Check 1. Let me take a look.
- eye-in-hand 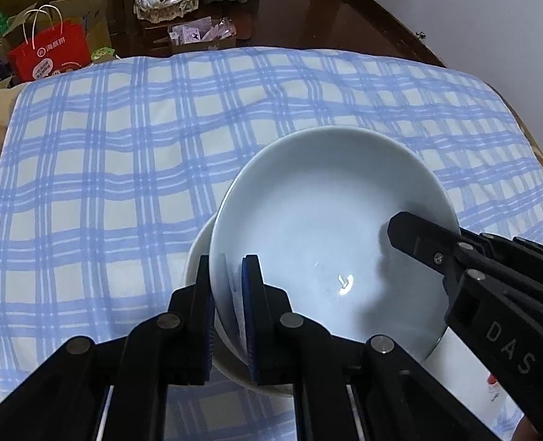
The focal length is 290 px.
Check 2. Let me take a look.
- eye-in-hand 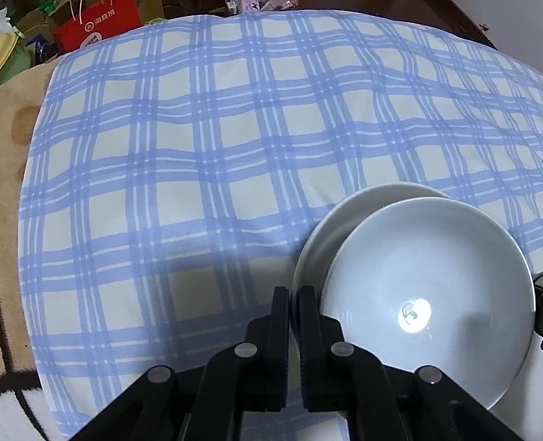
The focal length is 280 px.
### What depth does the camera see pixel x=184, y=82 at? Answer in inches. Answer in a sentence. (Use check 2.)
Judging by eye, pixel x=184, y=82 is 8.2 inches from the camera.

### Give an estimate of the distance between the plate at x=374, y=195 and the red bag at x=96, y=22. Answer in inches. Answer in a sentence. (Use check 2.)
The distance separating the plate at x=374, y=195 and the red bag at x=96, y=22 is roughly 31.4 inches.

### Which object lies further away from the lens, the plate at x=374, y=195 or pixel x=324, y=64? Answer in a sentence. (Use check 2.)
Seen from the camera, of the plate at x=374, y=195 and pixel x=324, y=64 the further one is pixel x=324, y=64.

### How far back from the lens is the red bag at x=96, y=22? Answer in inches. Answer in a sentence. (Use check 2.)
The distance from the camera to the red bag at x=96, y=22 is 19.1 inches.

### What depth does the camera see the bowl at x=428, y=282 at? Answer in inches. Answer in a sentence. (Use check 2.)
The camera's distance to the bowl at x=428, y=282 comes out to 5.7 inches.

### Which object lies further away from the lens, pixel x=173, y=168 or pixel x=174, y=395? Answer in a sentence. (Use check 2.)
Ranking pixel x=173, y=168 and pixel x=174, y=395 by depth, the farther comes out as pixel x=173, y=168.

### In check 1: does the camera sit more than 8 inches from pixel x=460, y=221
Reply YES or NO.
YES

